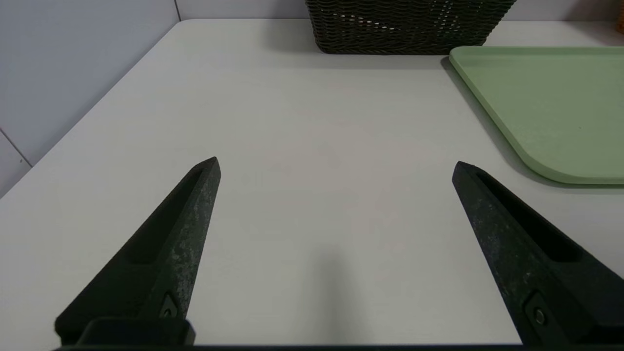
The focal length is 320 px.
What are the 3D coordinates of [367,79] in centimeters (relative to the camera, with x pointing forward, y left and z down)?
(37.8, -6.7, -11.8)

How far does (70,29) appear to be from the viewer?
323 millimetres

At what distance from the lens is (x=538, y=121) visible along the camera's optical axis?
11.89 inches

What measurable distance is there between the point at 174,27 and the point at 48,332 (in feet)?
1.691

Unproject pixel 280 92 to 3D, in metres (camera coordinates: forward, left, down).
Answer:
(0.359, 0.035, -0.097)

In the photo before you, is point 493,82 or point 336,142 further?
point 493,82

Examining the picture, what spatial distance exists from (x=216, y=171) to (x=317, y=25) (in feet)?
1.167

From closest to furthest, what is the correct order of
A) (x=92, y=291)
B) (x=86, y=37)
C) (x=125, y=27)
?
(x=92, y=291) → (x=86, y=37) → (x=125, y=27)

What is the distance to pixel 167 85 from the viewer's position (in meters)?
0.380

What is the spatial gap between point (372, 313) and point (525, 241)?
0.113 meters

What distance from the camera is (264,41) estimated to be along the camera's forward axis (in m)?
0.477

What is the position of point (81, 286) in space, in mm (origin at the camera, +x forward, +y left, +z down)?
(188, 140, 66)

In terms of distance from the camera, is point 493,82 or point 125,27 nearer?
point 493,82

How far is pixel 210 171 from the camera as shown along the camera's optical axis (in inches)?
4.36

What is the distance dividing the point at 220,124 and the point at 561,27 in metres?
0.601

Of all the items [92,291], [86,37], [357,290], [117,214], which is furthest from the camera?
[86,37]

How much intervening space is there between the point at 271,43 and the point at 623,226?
1.462 feet

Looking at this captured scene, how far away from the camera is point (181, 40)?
19.37 inches

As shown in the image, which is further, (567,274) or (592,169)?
(592,169)

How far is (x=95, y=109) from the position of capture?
33.9cm

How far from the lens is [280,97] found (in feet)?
1.148

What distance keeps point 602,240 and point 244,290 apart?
235 mm

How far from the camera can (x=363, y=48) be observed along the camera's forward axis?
43.4cm
